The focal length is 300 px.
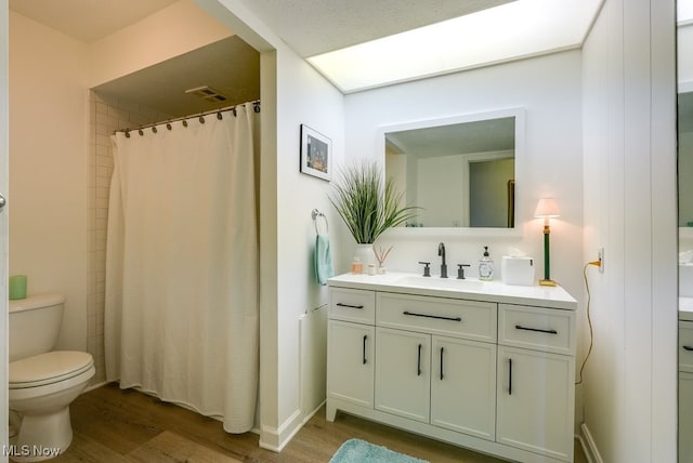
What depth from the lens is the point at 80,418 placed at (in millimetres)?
1892

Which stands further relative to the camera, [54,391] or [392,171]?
[392,171]

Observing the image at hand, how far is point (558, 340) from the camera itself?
1.38 metres

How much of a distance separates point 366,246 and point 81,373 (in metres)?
1.79

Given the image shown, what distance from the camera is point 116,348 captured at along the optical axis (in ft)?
7.57

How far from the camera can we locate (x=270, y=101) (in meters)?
1.67

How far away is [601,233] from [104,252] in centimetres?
326

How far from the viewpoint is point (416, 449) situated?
1663mm

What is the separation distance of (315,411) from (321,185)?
1.52 metres

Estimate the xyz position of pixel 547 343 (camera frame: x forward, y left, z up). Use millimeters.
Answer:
(1402, -936, -522)

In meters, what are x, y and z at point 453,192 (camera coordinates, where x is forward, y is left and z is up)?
(2.08, -0.74, 0.27)

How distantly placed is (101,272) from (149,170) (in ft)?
3.04

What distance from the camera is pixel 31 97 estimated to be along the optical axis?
1977 mm

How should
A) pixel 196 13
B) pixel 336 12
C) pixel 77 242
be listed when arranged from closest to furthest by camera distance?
pixel 336 12
pixel 196 13
pixel 77 242

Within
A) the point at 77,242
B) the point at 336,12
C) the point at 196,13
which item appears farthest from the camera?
the point at 77,242

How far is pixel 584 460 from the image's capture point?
157 cm

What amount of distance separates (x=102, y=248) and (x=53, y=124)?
3.00ft

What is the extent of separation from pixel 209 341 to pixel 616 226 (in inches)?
87.3

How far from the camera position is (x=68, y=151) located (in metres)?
2.16

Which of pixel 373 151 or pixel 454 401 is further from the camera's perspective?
pixel 373 151

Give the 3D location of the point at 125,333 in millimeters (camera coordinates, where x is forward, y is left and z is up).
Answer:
(2189, 1610, -744)

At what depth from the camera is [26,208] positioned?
195 cm

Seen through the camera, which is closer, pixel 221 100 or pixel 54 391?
pixel 54 391
